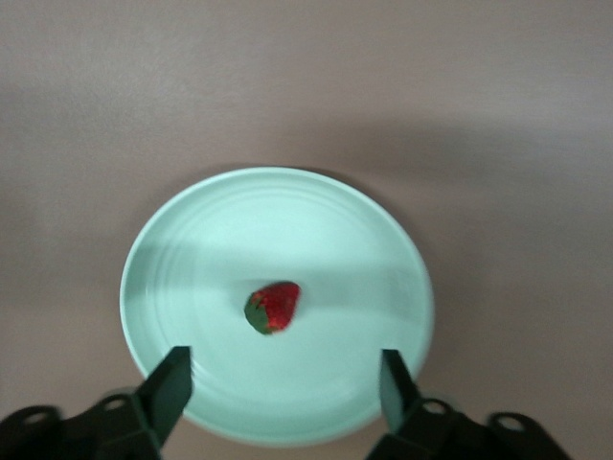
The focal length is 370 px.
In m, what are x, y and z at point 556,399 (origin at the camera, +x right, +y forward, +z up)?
(0.189, 0.281, -0.126)

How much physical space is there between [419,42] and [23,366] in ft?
1.151

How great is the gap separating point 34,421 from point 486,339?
0.863 ft

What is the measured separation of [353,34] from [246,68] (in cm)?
6.4

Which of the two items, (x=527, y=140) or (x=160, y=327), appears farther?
(x=160, y=327)

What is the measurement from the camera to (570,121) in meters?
0.222

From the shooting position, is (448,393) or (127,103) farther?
(448,393)

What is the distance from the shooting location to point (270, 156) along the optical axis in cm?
22.9

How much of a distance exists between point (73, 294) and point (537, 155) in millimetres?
321

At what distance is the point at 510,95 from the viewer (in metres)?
0.218

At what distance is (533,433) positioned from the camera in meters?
0.097

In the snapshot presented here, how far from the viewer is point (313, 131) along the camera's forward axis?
22.5 centimetres

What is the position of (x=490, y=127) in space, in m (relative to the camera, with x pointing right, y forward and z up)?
(0.110, 0.223, 0.064)

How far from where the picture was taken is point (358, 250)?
24.0 cm

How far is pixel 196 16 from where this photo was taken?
0.676 feet

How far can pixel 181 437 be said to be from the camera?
29.4 cm

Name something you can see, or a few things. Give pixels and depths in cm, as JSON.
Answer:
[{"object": "plate", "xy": [383, 250], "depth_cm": 23.5}]

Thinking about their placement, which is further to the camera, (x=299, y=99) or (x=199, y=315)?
(x=199, y=315)
